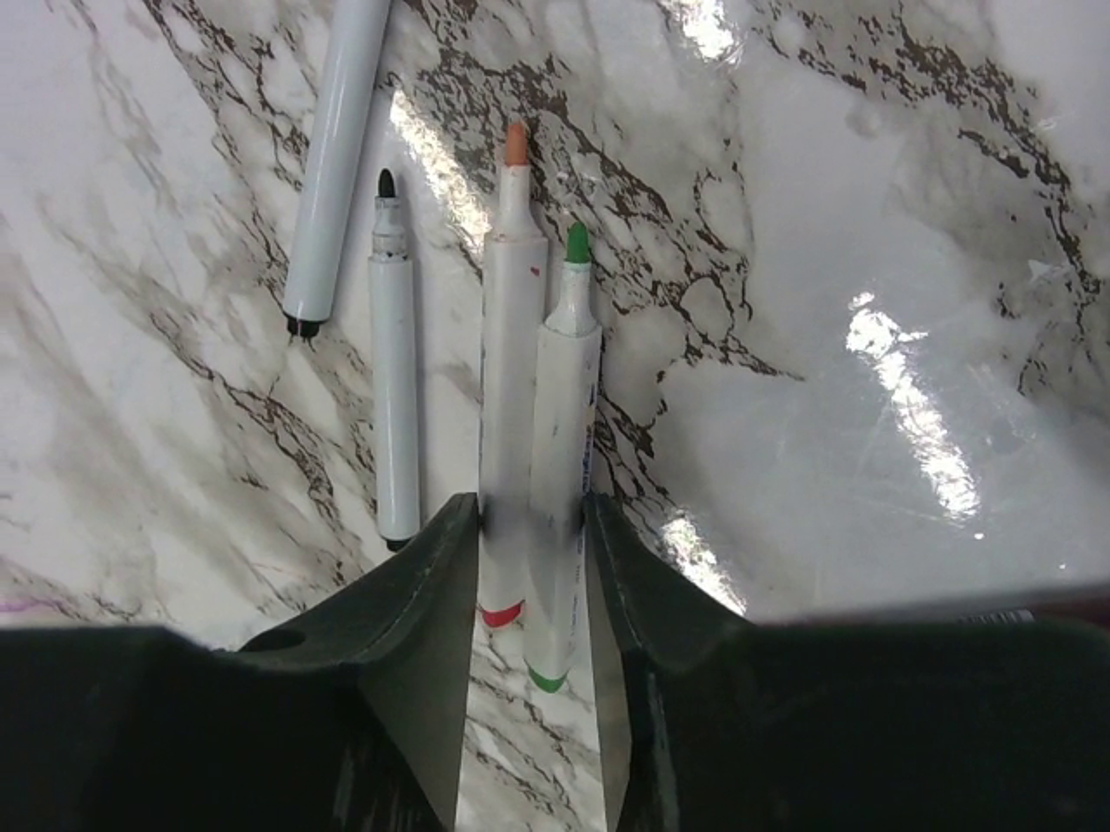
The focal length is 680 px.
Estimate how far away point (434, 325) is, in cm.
14.9
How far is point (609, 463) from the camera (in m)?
0.15
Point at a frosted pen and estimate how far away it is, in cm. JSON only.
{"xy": [352, 56], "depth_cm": 12.6}
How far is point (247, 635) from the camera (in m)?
0.21
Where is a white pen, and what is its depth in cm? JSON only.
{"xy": [514, 269], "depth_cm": 12.8}
